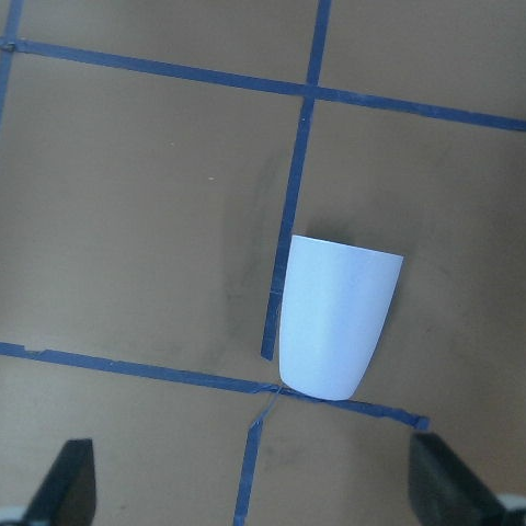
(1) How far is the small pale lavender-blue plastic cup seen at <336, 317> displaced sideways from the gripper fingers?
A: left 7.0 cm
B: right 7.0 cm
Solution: B
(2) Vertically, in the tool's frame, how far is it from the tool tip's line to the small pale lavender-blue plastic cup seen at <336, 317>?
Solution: Up 0.5 cm.
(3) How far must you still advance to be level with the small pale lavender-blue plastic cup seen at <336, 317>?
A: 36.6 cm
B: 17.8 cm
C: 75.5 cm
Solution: B
